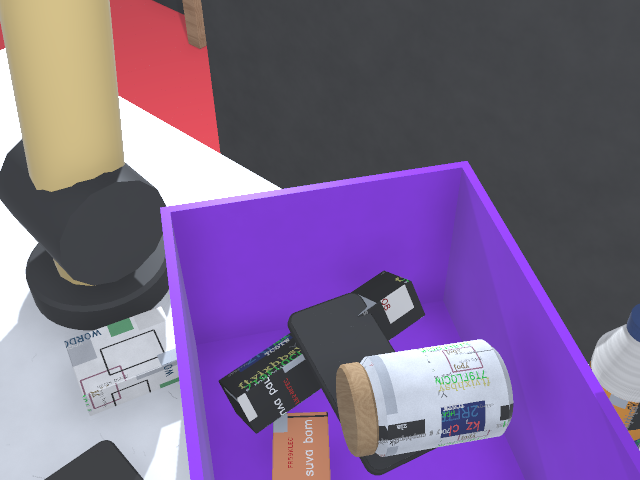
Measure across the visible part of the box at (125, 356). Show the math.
True size ≈ 7.4 cm
Edges: (113, 323), (139, 396)
Apparent size = sqrt((139 - 113)^2 + (396 - 323)^2) = 77 px
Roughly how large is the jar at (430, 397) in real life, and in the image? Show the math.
True size ≈ 12.2 cm
Edges: (339, 412), (510, 384)
Apparent size = sqrt((510 - 339)^2 + (412 - 384)^2) = 173 px
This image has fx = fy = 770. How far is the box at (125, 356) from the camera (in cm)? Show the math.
Distance = focal length * true size / apparent size = 770 * 7.4 / 77 = 74.0 cm
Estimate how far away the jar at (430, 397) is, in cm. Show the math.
Distance = focal length * true size / apparent size = 770 * 12.2 / 173 = 54.3 cm
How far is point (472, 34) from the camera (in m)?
1.05
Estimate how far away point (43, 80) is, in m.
0.60
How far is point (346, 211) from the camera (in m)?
0.66
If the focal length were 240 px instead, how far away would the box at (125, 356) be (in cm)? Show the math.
Distance = focal length * true size / apparent size = 240 * 7.4 / 77 = 23.1 cm
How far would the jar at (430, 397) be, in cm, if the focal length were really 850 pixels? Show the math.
Distance = focal length * true size / apparent size = 850 * 12.2 / 173 = 59.9 cm
